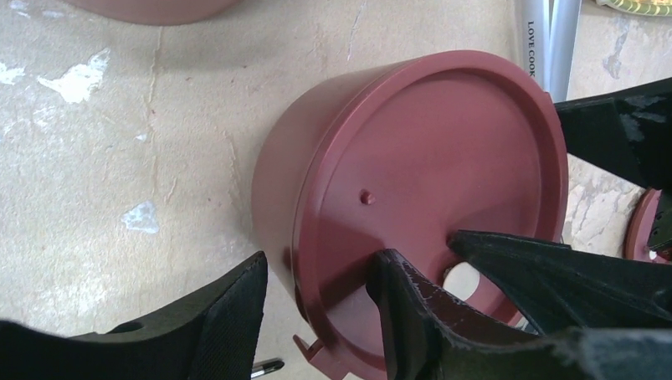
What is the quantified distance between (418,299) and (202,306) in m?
0.053

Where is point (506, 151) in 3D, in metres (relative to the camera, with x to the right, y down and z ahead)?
(0.080, -0.018, 0.166)

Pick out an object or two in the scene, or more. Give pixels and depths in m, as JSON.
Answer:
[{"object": "lidded bowl", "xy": [421, 157], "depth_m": 0.146}]

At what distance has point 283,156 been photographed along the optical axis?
0.150 m

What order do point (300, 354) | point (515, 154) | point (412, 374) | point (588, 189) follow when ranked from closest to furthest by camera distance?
point (412, 374)
point (515, 154)
point (300, 354)
point (588, 189)

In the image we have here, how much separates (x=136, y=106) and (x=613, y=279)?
208mm

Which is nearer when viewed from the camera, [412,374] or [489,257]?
[412,374]

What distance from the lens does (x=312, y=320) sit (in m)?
0.127

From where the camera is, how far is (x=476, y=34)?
258 millimetres

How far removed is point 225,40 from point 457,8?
0.160 meters

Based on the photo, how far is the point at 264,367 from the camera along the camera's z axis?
0.770 ft

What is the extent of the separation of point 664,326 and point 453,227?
0.079 metres

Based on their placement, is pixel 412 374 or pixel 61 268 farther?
pixel 61 268

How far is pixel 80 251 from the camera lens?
0.589 feet

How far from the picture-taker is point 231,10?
0.615 feet

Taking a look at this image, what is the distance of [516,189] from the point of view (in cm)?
17.4

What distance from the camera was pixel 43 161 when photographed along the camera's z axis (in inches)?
6.55

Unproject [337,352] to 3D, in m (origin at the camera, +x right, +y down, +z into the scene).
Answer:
(0.001, 0.061, 0.134)
